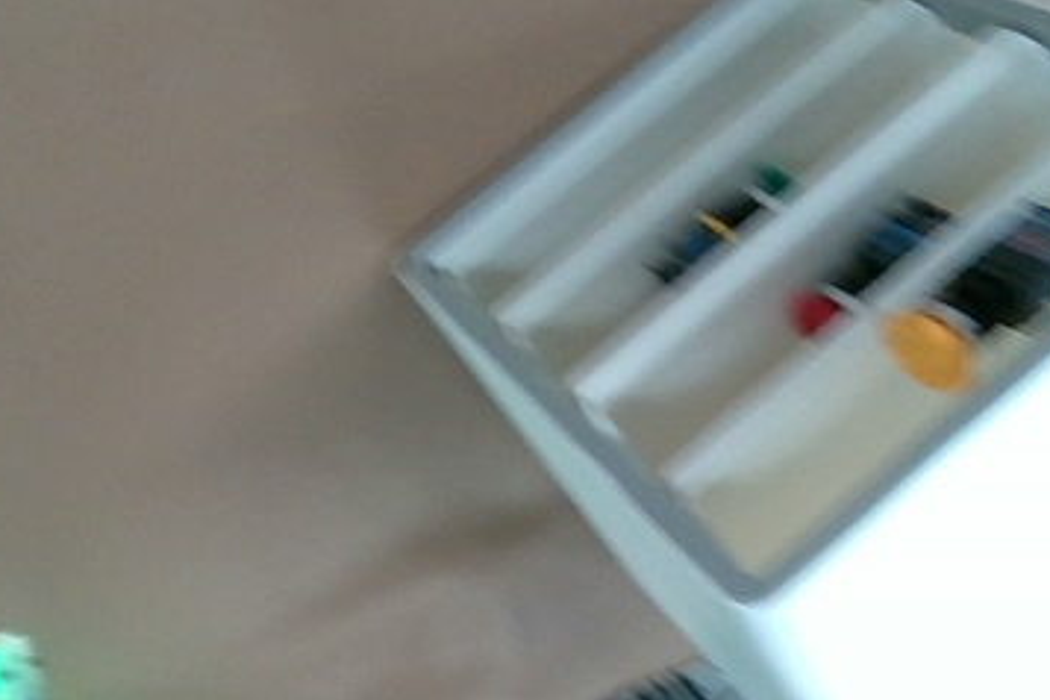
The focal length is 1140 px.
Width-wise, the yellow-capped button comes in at 3.1 centimetres.
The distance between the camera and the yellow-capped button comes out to 43.2 centimetres.
